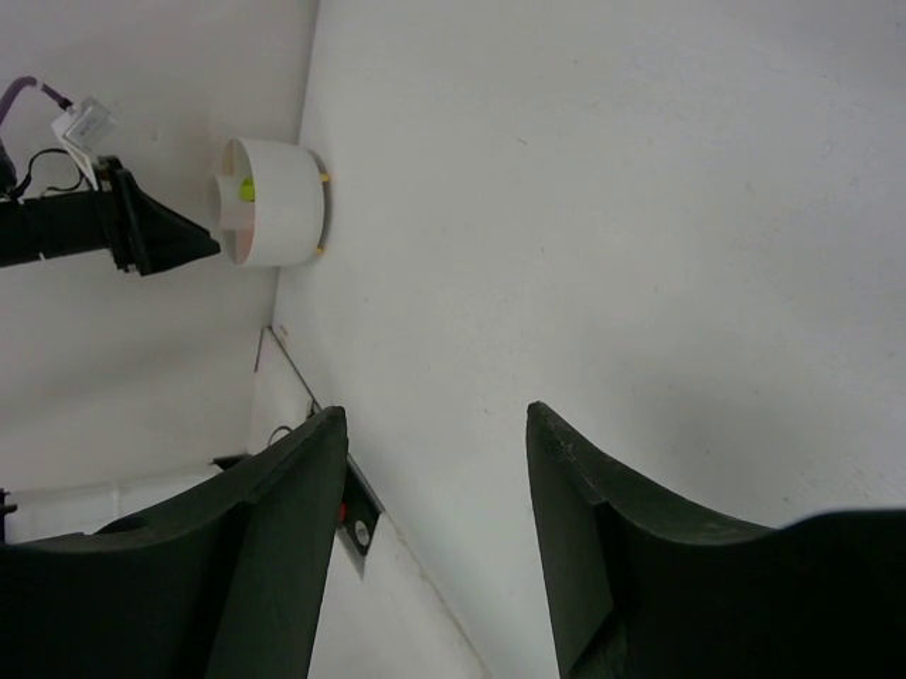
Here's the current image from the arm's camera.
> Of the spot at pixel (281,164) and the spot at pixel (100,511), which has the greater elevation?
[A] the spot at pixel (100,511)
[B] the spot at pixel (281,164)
[A]
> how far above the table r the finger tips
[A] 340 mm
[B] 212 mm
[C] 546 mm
[B]
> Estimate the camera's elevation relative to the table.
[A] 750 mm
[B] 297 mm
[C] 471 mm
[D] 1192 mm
[B]
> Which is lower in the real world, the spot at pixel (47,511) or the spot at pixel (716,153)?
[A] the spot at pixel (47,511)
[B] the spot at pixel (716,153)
[B]
